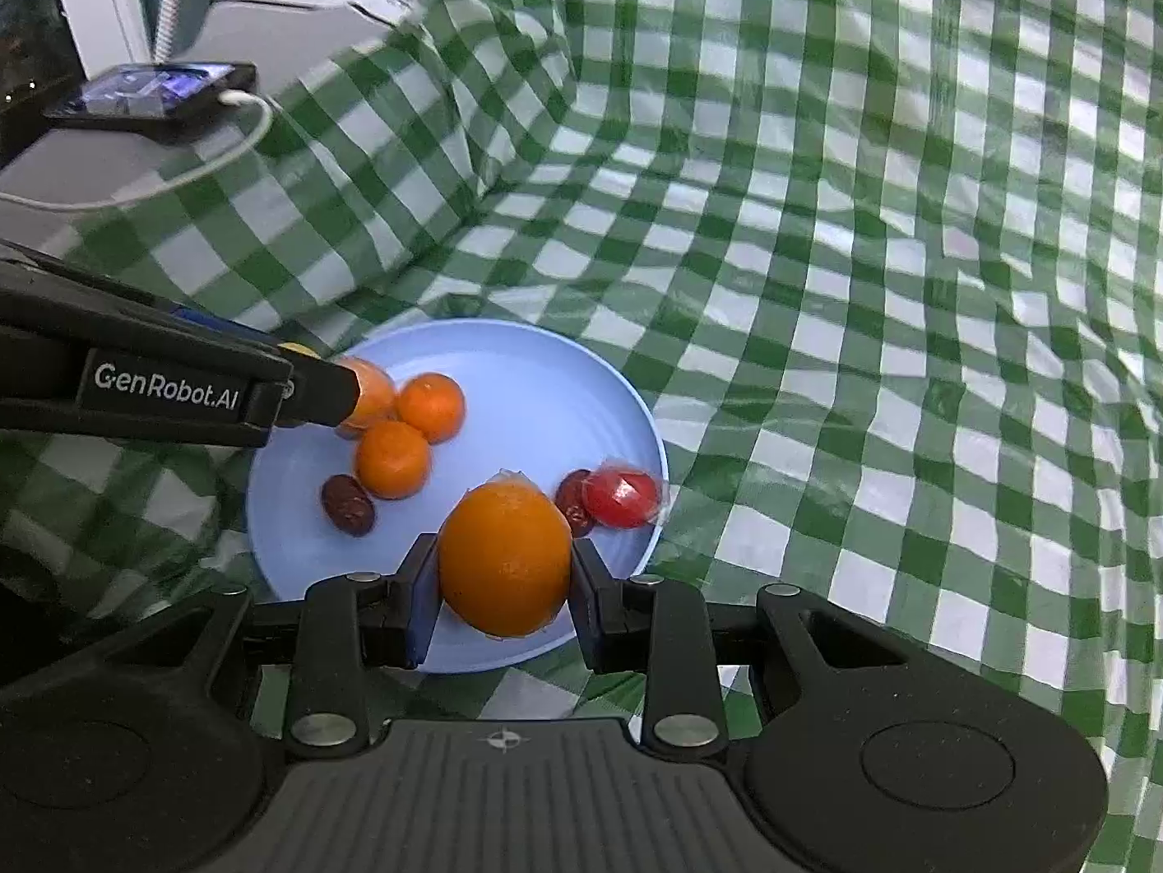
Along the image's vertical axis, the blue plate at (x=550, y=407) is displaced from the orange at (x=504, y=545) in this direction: up.
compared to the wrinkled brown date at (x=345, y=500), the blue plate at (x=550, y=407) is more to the right in this shot.
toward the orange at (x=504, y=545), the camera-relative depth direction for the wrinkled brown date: closer
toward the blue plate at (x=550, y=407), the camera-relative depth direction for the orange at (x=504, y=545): farther
